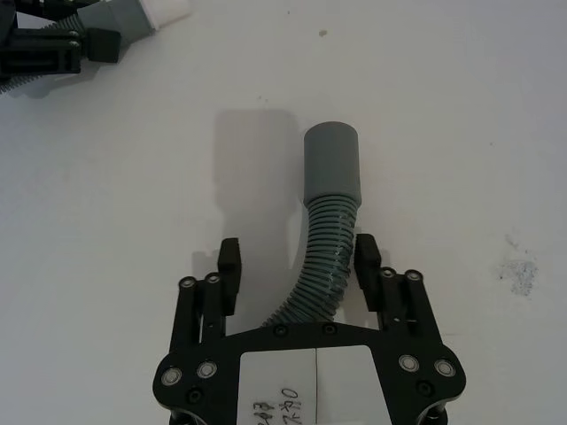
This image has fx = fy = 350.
The camera's distance to the surface at 70,117 comes out to 0.222 meters.
The real-world distance between the white table @ 106,221 and the surface at 299,50 is approximately 0.158 meters.
Judging by eye, the white table @ 106,221 is 0.202 meters from the camera.
A string stretched from the surface at 366,134 to the surface at 136,166 would measure 0.137 meters.
In this image, the depth of the surface at 527,282 is roughly 0.157 meters.
